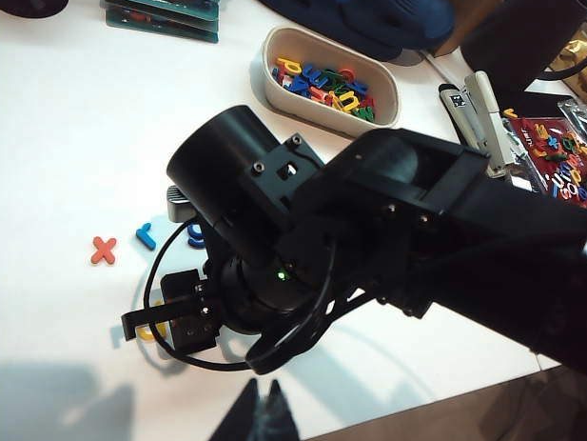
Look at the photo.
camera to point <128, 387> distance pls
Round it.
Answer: 0.36 m
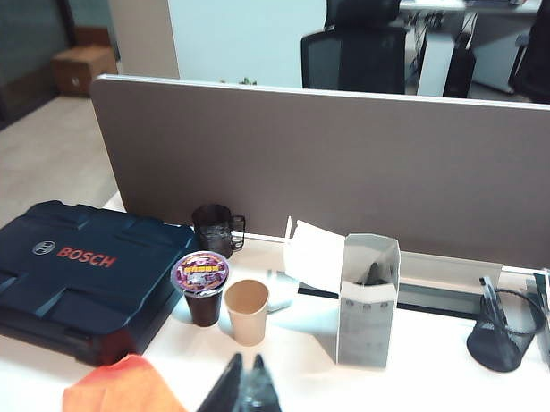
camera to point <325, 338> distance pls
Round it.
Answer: 0.69 m
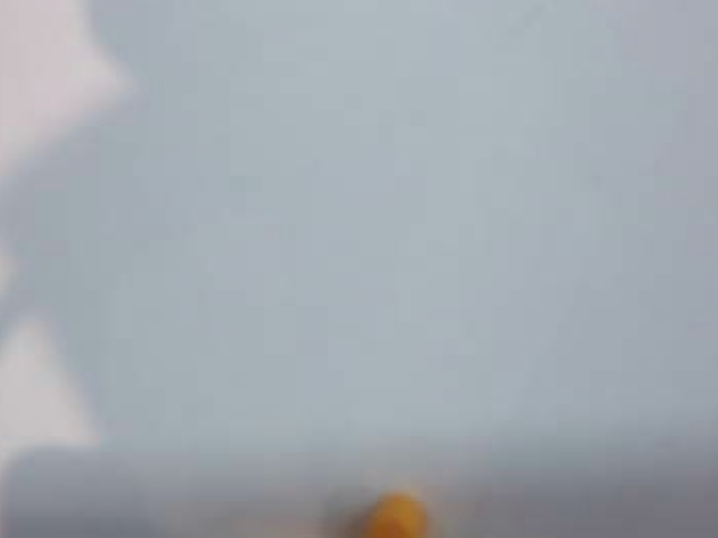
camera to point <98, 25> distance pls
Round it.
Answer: 0.09 m
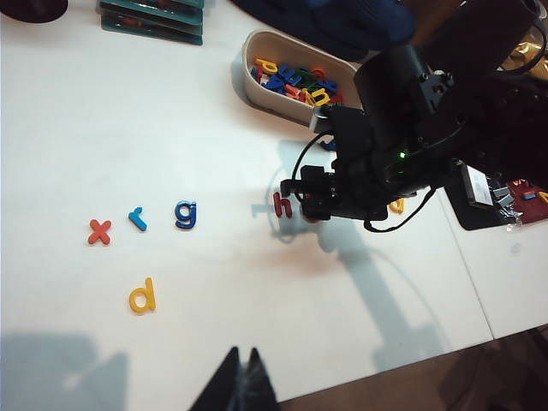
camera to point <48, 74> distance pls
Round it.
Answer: 0.44 m
